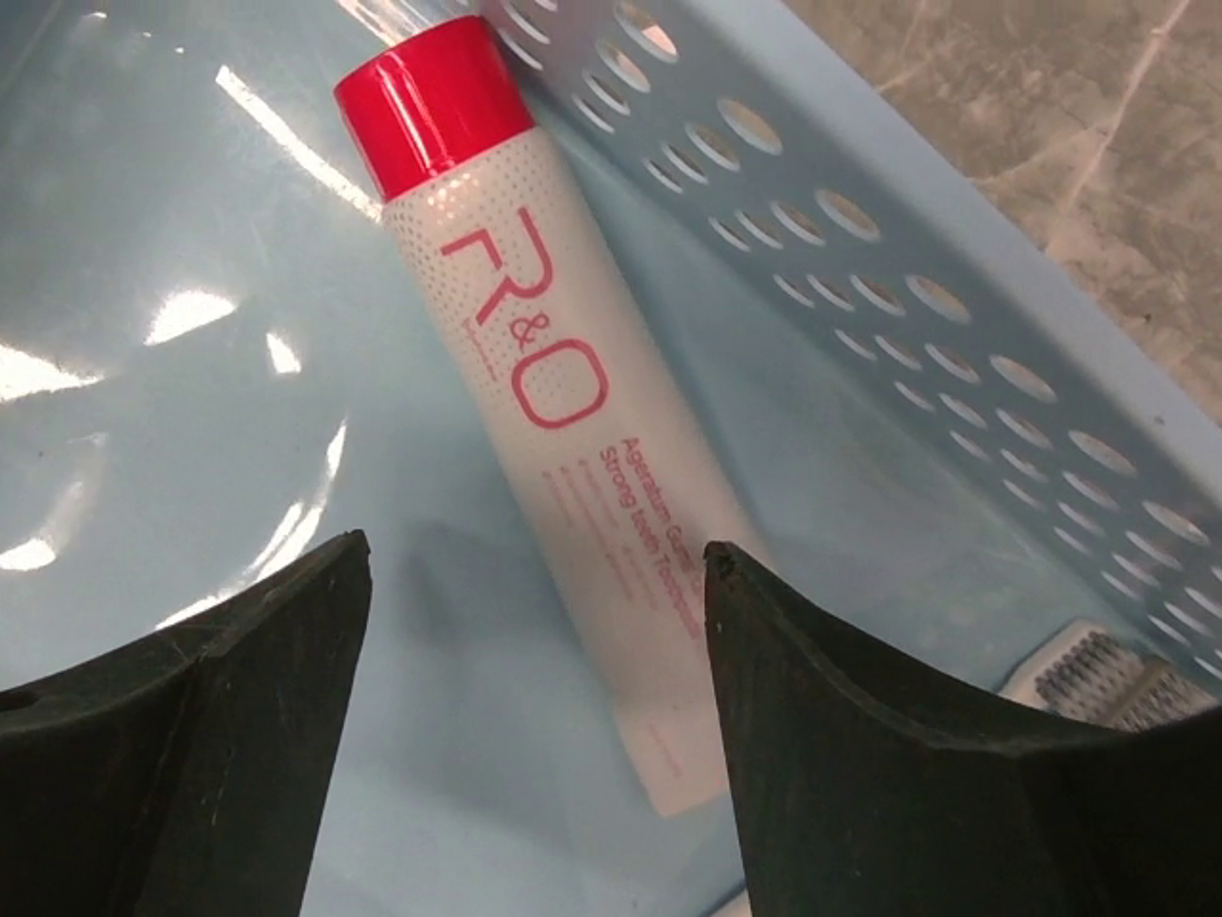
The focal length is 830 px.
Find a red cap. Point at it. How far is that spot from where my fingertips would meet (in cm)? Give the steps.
Where the fingertips would meet: at (531, 559), depth ≈ 14.9 cm
Red cap: at (432, 106), depth ≈ 12.5 cm
Forward = object depth - fingertip depth = 12.5 - 14.9 = -2.4 cm
Right of the fingertips ≈ -1.4 cm
Down from the fingertips ≈ -7.1 cm
Total distance = sqrt(forward^2 + right^2 + down^2) = sqrt((-2.4)^2 + (-1.4)^2 + (-7.1)^2) = 7.6 cm
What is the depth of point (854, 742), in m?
0.071
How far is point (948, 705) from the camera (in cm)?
7.6
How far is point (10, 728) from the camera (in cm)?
6.2
